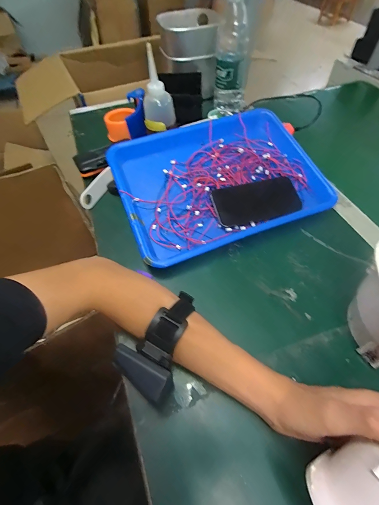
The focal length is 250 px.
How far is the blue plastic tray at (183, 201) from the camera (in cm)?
43.3
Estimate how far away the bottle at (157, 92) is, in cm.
47.3
